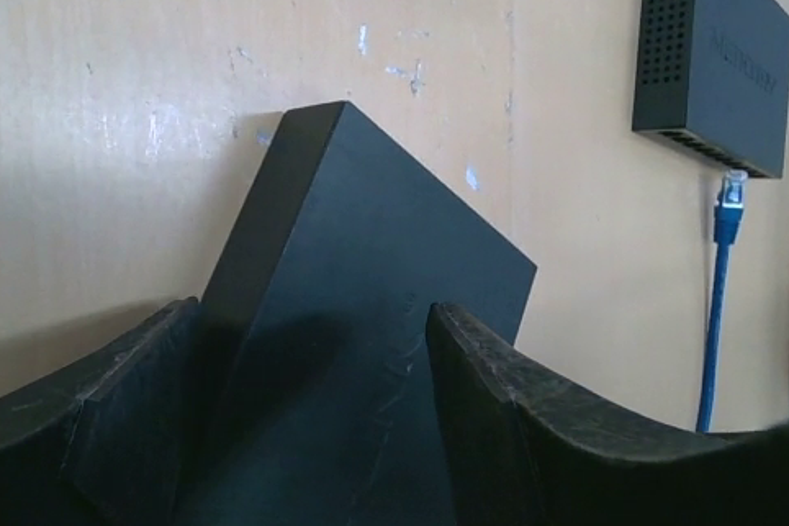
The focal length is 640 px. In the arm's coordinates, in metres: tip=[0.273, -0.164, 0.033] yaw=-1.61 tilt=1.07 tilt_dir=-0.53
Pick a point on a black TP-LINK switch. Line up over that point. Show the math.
Black TP-LINK switch: at (716, 38)
Going straight down, the gripper lands at: (313, 313)
Offset right in the picture ≈ 0.246 m
Offset up in the picture ≈ 0.112 m
Picture right, in the arm's axes = (cos(yaw), sin(yaw)) = (cos(-1.61), sin(-1.61)) = (-0.039, -0.999)
Picture up, in the arm's axes = (-sin(yaw), cos(yaw)) = (0.999, -0.039)
Move = offset right × picture right + offset up × picture up = 0.246 × (-0.039, -0.999) + 0.112 × (0.999, -0.039) = (0.102, -0.250) m
Goal = tip + move = (0.273, -0.164) + (0.102, -0.250) = (0.375, -0.414) m
Distance to move = √(0.102² + (-0.250)²) = 0.270 m
Lined up already (within 0.02 m)? 0.270 ≥ 0.02, so no
